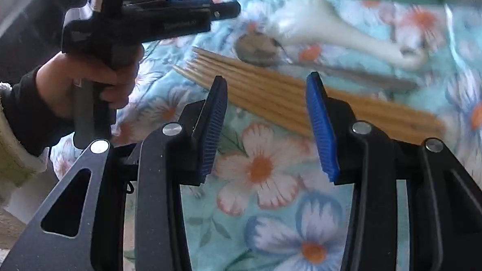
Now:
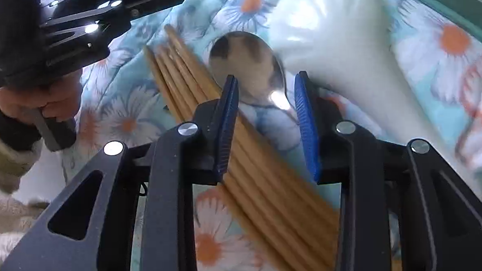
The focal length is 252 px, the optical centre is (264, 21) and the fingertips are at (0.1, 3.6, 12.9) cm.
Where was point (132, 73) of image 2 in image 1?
[166, 81]
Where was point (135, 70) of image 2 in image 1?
[169, 79]
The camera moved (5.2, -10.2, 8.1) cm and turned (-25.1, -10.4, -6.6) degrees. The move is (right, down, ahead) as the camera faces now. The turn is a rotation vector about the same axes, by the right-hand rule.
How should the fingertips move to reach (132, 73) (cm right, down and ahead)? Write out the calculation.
Match in image 1: (166, 81)
Lens distortion: large, but it mostly cancels out here
Without the rotation = (166, 81) rotated by (25.1, 10.4, 6.6) degrees = (217, -40)
Disparity in y = -40 - 73 = -113 px
Pixels from centre = -40 - 21 = -61 px
Depth = (focal length * move down - pixels from centre * move ahead) / disparity = (252 * (-10.2) - (-61) * 8.1) / (-113) = (-2570.4 - (-494.1)) / (-113) = -2076.3 / (-113) = 18.4 cm
Right of the camera ≈ -10.9 cm
Down from the camera ≈ 4.3 cm
From the fingertips = (right, down, depth) - fingertips = (-10.9, 4.3, 18.4) - (0.1, 3.6, 12.9) = (-11.0, 0.7, 5.5) cm
Would the fingertips close on that exact spot? no
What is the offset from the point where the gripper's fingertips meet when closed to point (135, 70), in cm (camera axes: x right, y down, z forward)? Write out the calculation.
Match in image 1: (169, 79)
Lens distortion: large, but it mostly cancels out here
Without the rotation = (169, 79) rotated by (25.1, 10.4, 6.6) degrees = (219, -42)
Disparity in y = -42 - 70 = -112 px
Pixels from centre = -42 - 21 = -63 px
Depth = (focal length * move down - pixels from centre * move ahead) / disparity = (252 * (-10.2) - (-63) * 8.1) / (-112) = (-2570.4 - (-510.3)) / (-112) = -2060.1 / (-112) = 18.4 cm
Right of the camera ≈ -10.6 cm
Down from the camera ≈ 4.1 cm
From the fingertips = (right, down, depth) - fingertips = (-10.6, 4.1, 18.4) - (0.1, 3.6, 12.9) = (-10.7, 0.5, 5.5) cm
Would the fingertips close on that exact spot? no
